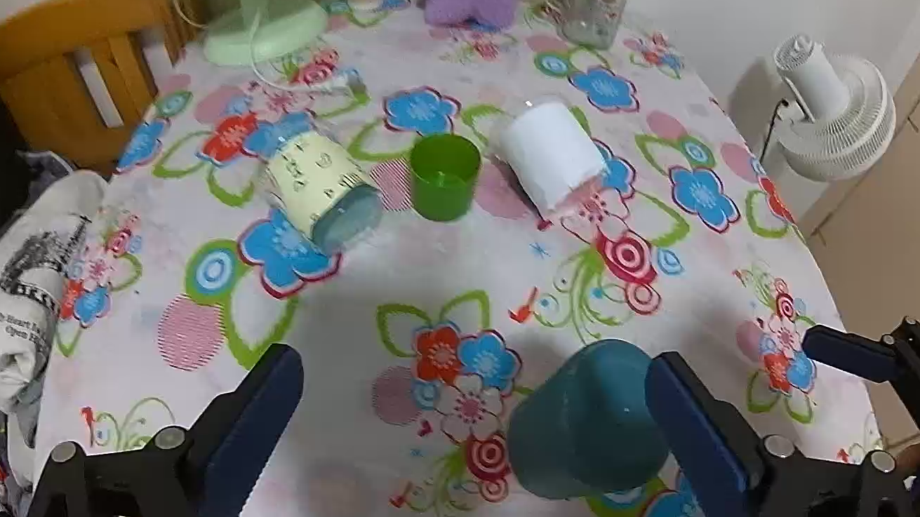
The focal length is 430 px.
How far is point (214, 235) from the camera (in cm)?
30.2
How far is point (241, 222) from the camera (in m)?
0.312
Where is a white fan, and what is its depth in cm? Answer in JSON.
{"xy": [831, 128], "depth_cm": 57.5}
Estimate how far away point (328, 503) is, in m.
0.202
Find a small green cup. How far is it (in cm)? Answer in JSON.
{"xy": [445, 163], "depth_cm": 33.6}
